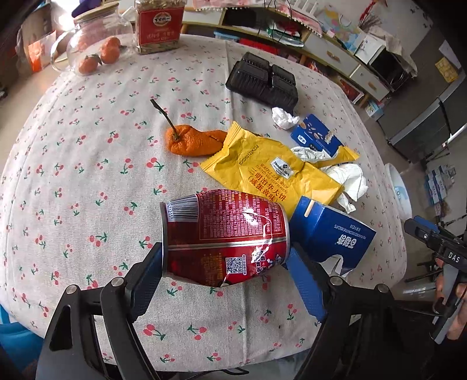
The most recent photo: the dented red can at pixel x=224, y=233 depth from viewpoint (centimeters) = 10
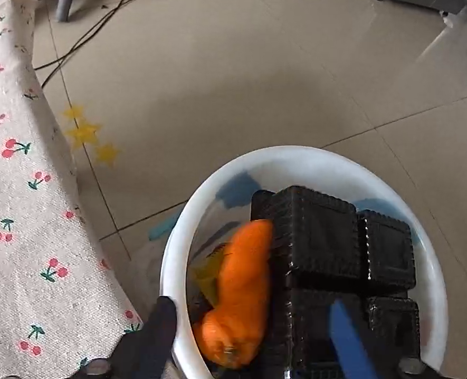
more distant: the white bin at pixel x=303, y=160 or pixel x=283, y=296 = white bin at pixel x=303, y=160
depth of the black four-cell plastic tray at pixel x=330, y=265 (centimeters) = 16
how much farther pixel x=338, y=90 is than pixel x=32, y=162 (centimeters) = 61
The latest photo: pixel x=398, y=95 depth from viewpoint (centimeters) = 84
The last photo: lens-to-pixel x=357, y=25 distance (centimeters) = 98
